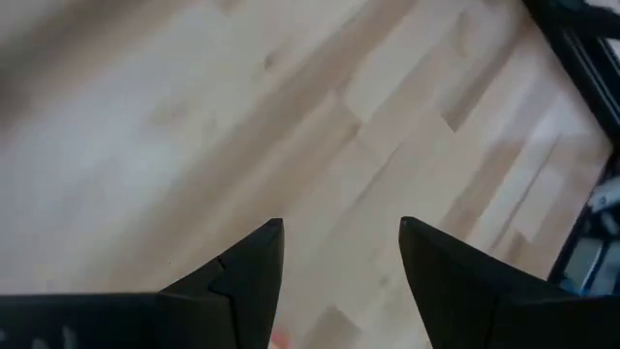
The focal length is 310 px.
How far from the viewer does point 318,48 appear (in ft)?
0.957

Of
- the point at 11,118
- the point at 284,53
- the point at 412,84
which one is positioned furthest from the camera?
the point at 412,84

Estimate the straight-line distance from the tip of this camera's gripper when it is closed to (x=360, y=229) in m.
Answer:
0.197

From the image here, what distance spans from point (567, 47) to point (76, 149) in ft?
1.849

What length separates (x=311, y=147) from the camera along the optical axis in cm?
28.5

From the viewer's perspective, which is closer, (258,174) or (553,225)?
(258,174)

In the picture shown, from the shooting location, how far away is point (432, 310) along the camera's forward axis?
8.3 centimetres

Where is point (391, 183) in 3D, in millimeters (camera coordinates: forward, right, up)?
(316, 79, -6)

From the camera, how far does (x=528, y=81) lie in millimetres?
403

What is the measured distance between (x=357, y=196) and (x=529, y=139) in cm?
26.2

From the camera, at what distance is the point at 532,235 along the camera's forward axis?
39.2 centimetres

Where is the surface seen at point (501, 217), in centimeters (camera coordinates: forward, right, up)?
(37.3, 22.5, -4.8)

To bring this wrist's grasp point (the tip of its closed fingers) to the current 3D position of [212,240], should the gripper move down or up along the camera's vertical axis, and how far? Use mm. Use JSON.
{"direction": "down", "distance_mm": 31}

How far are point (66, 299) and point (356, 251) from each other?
0.908ft

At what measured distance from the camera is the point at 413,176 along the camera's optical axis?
0.326 metres

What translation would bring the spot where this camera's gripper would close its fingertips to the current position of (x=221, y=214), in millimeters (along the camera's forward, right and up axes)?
(144, -84, -11)

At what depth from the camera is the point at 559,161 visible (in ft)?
1.378

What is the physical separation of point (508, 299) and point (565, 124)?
495 millimetres

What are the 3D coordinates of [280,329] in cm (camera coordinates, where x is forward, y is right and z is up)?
(26.7, -2.8, -12.9)

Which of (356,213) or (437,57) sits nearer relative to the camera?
(356,213)

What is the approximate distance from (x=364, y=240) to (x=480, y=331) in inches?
9.45

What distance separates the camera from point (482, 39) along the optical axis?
375mm

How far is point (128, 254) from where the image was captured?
227 mm

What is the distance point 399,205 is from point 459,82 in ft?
0.532

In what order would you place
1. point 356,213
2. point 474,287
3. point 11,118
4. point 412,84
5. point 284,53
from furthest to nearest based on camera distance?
point 412,84 > point 356,213 > point 284,53 > point 11,118 > point 474,287

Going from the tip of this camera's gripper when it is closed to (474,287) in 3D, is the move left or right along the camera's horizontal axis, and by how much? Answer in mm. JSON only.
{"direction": "right", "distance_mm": 23}
